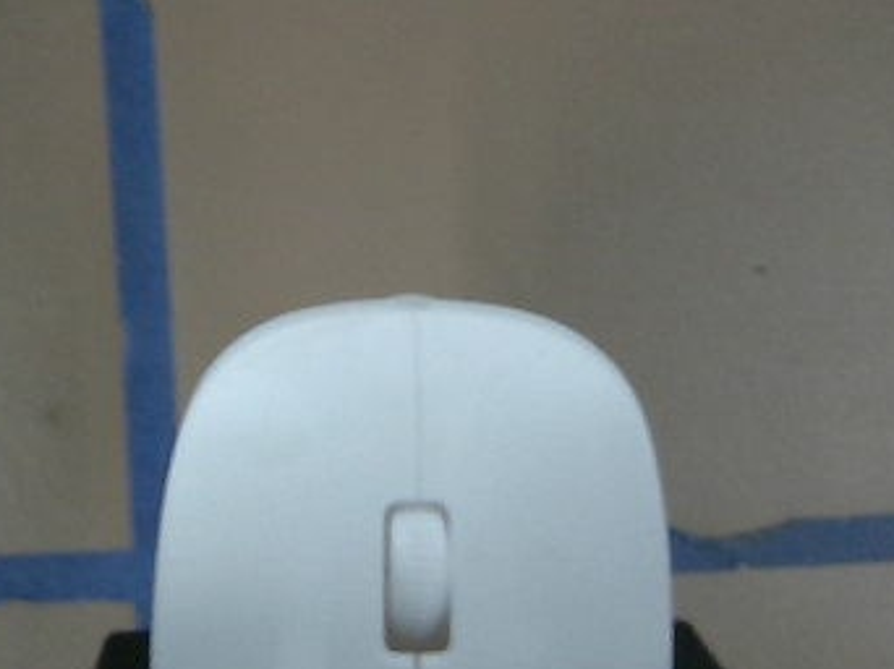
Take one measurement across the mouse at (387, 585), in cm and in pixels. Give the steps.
Actual size ≈ 5.6 cm
Opposite edges: (155, 585), (667, 585)
Size in pixels = 667 − 155 = 512 px
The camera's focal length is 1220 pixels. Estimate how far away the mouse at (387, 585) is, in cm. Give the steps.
Distance from the camera = focal length × actual size / size in pixels = 1220 × 5.6 / 512 = 13.3 cm
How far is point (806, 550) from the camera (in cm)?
24.4
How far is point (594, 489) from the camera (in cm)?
13.3
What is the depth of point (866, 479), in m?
0.243
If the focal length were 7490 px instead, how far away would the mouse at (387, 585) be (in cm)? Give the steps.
Distance from the camera = focal length × actual size / size in pixels = 7490 × 5.6 / 512 = 81.9 cm
